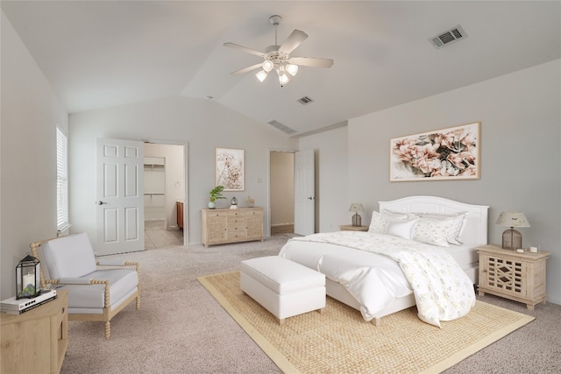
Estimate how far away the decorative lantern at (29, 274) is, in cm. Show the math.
Opposite edges: (27, 254), (28, 298)
Actual span ~ 30.4 cm
Span in pixels = sqrt((28 - 27)**2 + (298 - 254)**2) = 44 px
Focal length ~ 290 px
Depth = focal length * actual span / span in pixels = 290 * 30.4 / 44 = 200.4 cm
